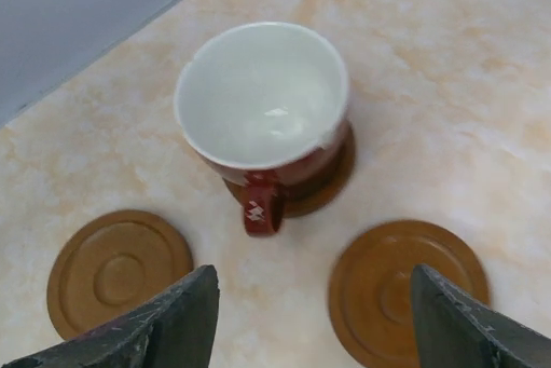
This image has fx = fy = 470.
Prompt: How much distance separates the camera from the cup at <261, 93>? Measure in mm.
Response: 351 millimetres

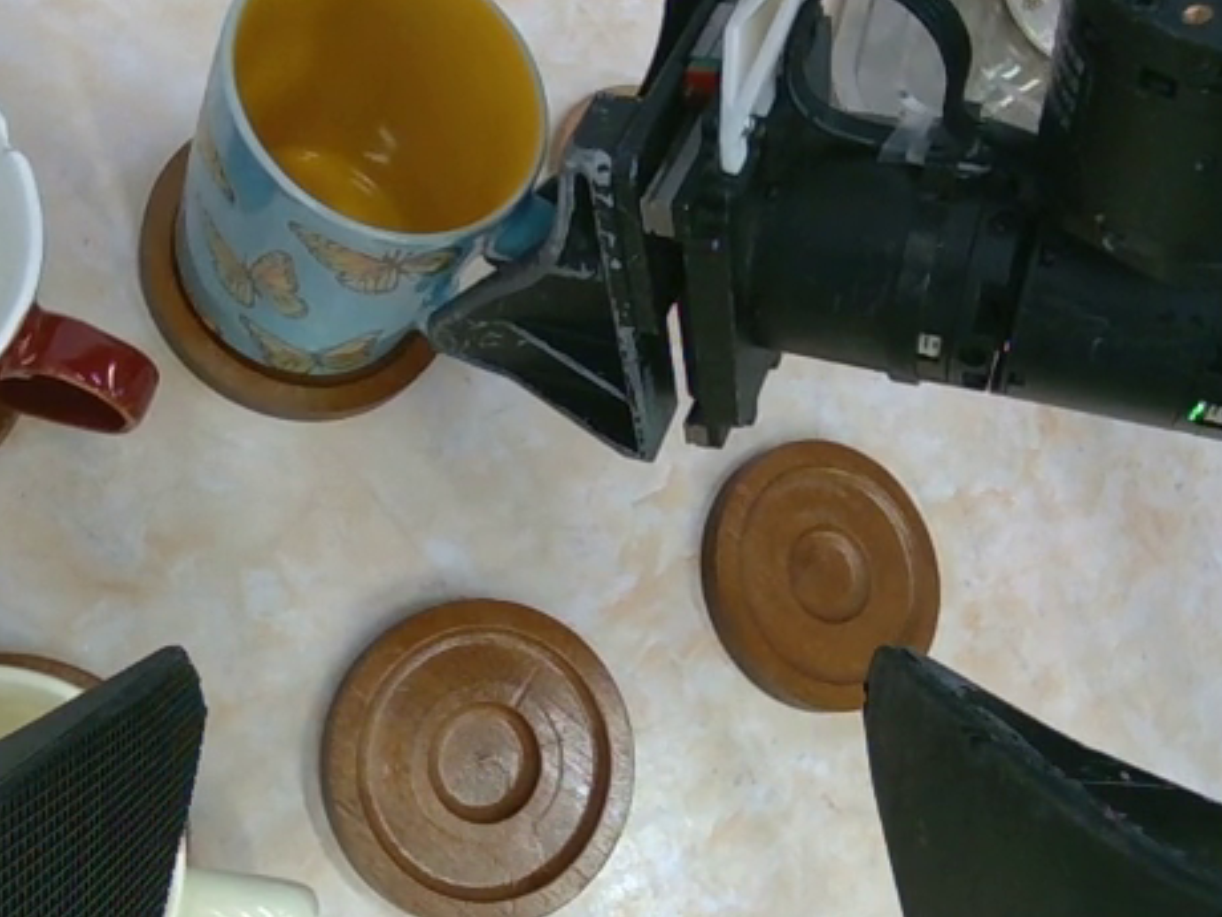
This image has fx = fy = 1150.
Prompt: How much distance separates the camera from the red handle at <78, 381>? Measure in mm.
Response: 288 millimetres

